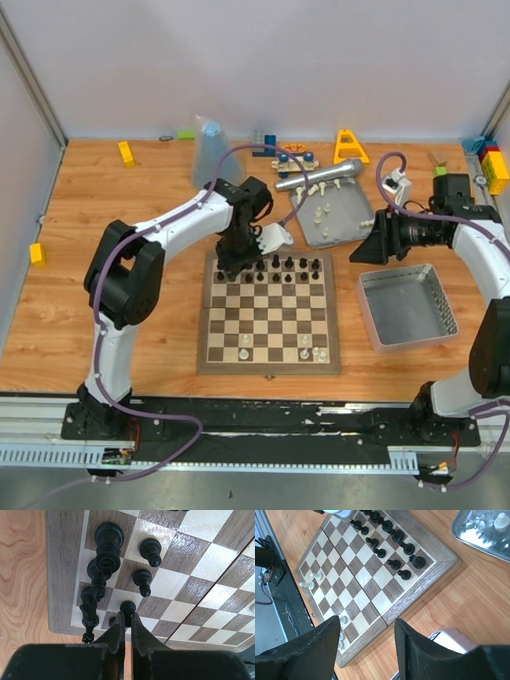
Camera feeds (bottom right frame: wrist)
Q: How far is the white pawn @ x=502, y=520 laterally from where the fingertips are, in meters? Return JSON. Positive means right.
A: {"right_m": 0.160}
Q: If the gripper moves 0.25 metres in the direction it points, is it still short of the white pawn @ x=502, y=520, or not? Return JSON.
A: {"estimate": false}
